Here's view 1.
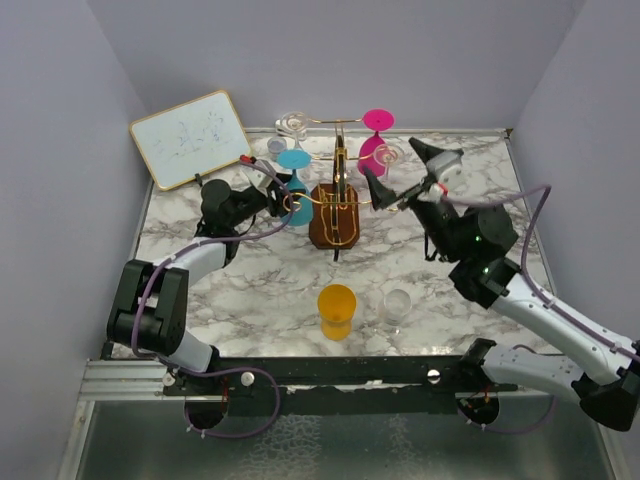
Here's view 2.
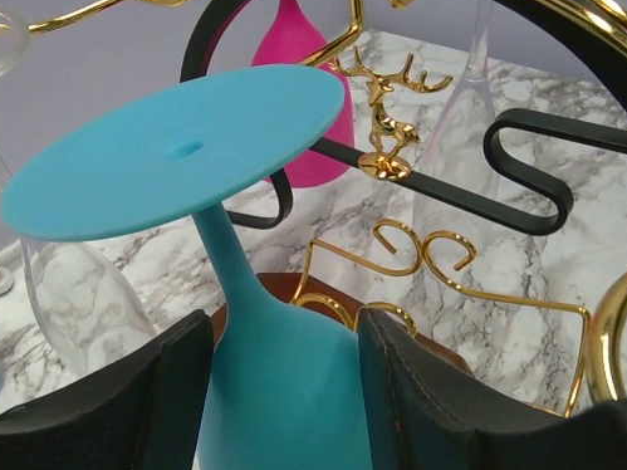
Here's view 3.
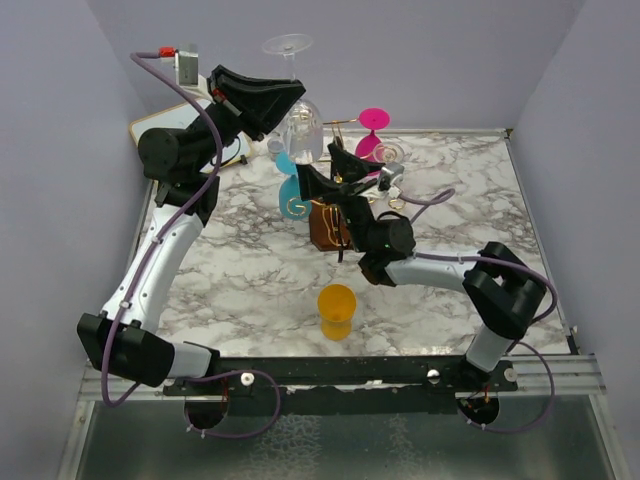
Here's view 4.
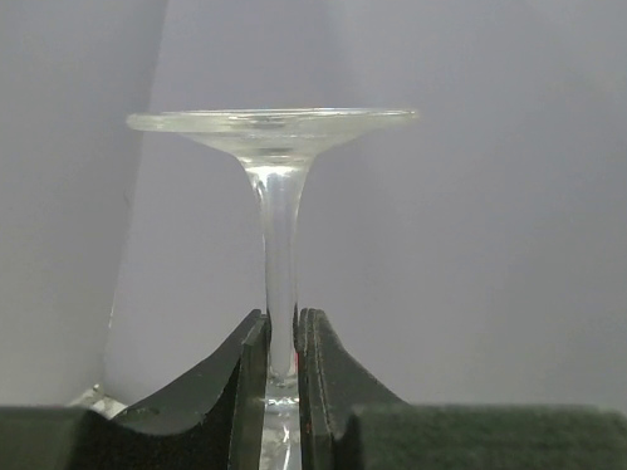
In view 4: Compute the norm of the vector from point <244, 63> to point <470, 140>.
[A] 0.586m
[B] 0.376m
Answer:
B
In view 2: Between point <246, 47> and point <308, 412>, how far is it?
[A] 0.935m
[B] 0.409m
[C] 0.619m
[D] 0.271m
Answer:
C
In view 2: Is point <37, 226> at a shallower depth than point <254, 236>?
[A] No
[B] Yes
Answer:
B
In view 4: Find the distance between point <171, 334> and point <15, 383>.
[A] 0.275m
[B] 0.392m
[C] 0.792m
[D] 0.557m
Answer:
A
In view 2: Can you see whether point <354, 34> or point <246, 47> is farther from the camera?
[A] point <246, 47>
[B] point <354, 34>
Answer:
A
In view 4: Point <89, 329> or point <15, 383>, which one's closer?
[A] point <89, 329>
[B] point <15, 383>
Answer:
B
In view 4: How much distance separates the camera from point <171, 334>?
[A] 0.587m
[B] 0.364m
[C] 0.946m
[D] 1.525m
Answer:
C
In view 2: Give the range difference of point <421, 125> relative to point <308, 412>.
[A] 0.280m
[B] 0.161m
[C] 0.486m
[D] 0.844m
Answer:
C
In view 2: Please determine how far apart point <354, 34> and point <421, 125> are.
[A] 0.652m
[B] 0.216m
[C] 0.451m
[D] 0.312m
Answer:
C
